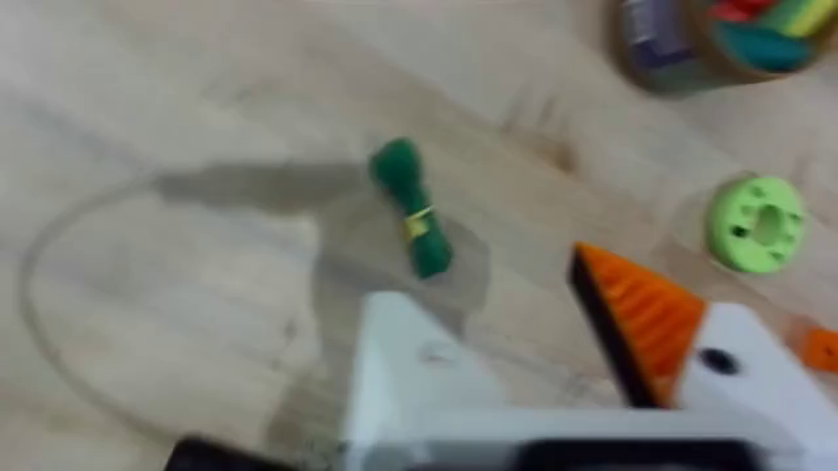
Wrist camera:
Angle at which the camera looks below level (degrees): 74
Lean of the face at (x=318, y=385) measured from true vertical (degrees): 90
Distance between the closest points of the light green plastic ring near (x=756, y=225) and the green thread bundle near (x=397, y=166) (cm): 24.8
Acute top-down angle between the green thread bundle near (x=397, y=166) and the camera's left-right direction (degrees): 66
